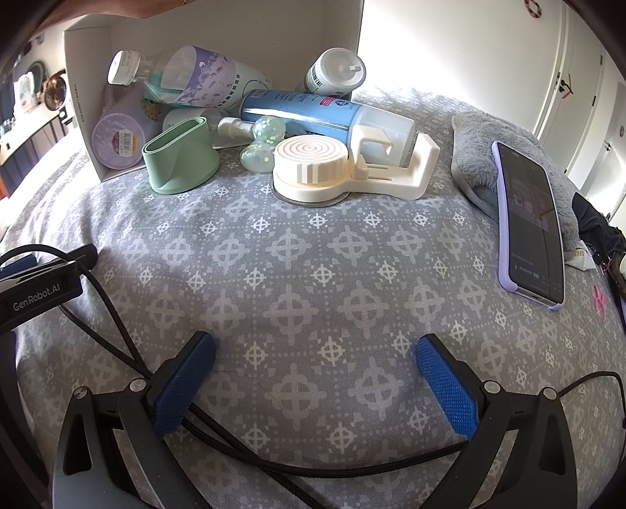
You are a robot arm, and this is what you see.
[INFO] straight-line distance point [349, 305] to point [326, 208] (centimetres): 6.7
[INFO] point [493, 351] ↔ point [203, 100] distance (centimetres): 26.7
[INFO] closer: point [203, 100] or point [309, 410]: point [309, 410]
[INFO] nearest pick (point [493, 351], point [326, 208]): point [493, 351]
